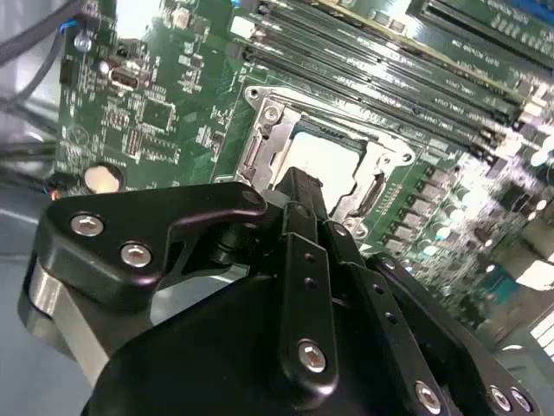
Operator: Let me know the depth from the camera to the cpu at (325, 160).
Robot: about 19.3 cm
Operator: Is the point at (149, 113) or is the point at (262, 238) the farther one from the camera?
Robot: the point at (149, 113)
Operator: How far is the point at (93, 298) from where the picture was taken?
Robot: about 6.7 cm
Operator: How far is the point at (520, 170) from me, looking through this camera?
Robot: about 20.4 cm
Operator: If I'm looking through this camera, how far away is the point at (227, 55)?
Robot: about 17.4 cm
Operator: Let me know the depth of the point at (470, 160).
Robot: about 20.1 cm
